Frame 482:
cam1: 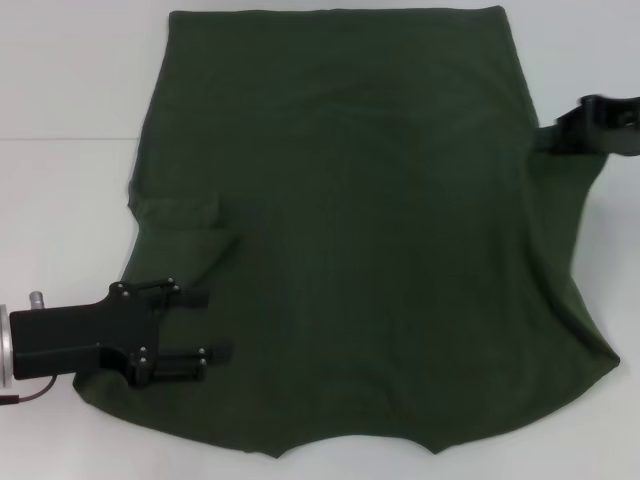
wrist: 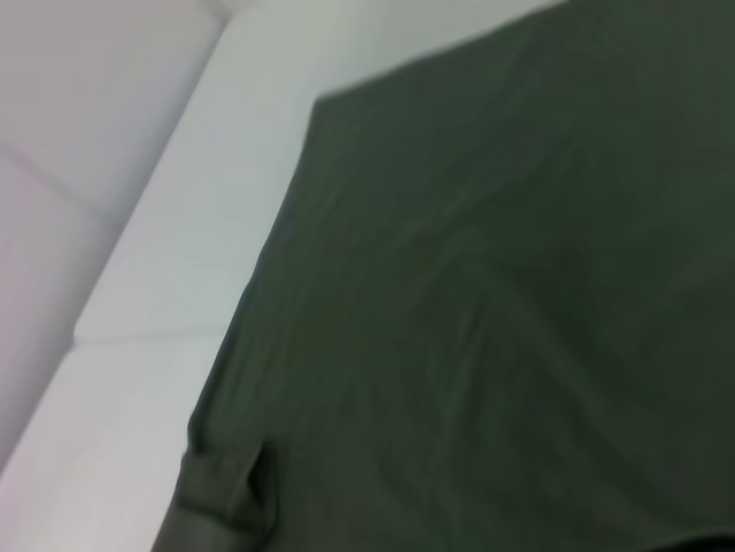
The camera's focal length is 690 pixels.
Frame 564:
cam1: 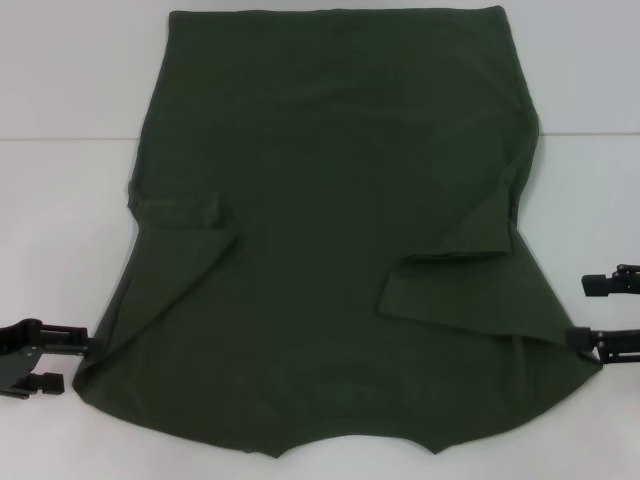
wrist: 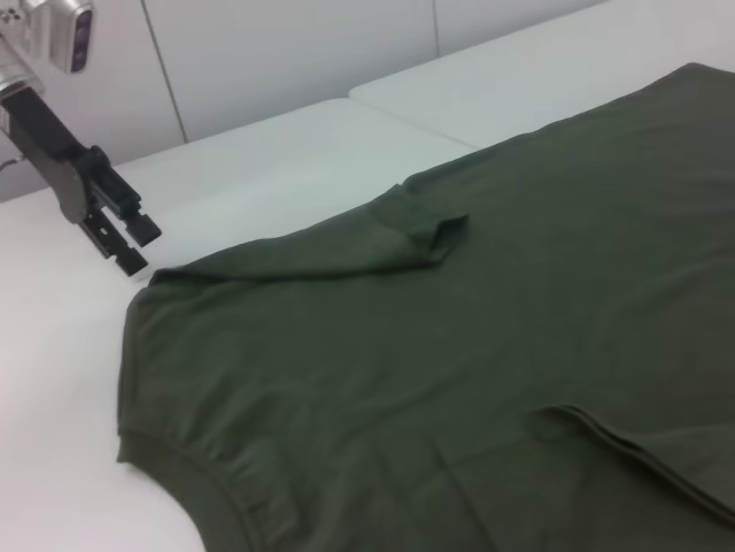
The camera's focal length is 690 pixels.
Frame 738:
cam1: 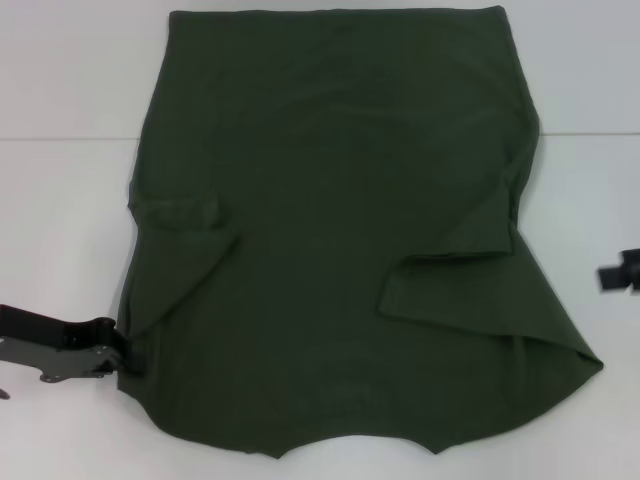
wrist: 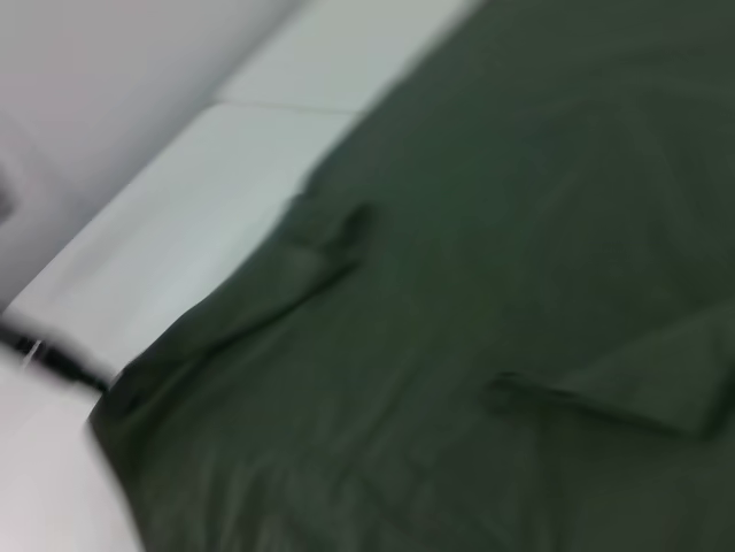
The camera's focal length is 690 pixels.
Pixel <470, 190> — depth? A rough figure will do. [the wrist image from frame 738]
The depth is 55 centimeters.
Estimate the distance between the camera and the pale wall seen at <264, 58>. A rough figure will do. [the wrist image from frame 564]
94 centimeters.
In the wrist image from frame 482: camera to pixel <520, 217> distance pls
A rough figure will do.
The camera is 50 centimeters from pixel <520, 217>.
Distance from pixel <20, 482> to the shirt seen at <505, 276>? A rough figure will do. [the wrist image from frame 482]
Best guess: 57 centimeters.
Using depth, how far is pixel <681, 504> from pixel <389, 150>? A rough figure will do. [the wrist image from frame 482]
41 centimeters
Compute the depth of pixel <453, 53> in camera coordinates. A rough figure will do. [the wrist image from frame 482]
Maybe 67 centimeters.
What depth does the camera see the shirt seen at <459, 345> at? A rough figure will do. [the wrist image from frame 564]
It's roughly 45 centimeters from the lens.
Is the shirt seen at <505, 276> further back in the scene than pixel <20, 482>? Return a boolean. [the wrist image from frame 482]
false
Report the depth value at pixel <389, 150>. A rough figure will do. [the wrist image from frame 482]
It's 65 centimeters away.
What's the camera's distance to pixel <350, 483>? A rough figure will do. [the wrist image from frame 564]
Its depth is about 36 centimeters.
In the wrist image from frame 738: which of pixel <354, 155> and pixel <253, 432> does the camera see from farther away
Pixel <354, 155> lies farther out.
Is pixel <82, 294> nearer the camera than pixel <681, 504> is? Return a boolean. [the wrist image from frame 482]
false
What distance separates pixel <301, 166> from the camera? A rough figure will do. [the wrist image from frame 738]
About 71 centimeters.
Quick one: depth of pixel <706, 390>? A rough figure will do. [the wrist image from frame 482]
Depth: 35 centimeters.
